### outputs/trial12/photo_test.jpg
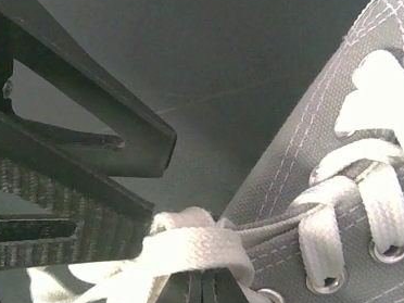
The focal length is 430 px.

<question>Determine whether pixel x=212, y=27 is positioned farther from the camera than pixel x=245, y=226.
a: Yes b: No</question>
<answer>a</answer>
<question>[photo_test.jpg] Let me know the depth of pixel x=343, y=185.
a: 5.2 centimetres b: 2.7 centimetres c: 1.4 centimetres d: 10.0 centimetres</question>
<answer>d</answer>
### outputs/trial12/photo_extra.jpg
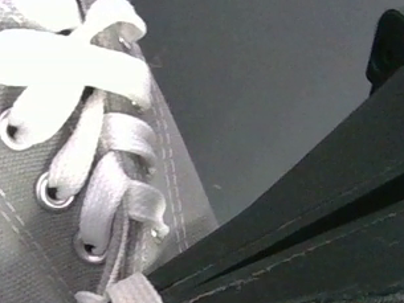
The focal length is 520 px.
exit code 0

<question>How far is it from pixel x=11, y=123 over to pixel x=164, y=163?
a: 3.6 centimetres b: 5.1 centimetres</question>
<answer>a</answer>
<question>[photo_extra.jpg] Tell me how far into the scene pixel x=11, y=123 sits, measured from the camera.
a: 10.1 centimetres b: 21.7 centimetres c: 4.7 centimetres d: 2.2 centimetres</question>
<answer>a</answer>
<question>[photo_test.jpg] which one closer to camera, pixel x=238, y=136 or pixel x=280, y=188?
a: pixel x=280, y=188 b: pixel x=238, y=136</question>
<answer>a</answer>
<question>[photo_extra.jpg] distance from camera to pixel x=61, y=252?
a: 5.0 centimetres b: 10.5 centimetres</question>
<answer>b</answer>
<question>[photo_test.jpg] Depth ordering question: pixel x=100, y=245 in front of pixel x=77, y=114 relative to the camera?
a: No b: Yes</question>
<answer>b</answer>
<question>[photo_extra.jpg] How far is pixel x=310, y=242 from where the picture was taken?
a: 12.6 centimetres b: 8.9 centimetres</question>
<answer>b</answer>
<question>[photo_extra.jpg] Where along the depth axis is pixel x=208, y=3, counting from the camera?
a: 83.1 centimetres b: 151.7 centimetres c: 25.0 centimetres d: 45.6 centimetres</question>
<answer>c</answer>
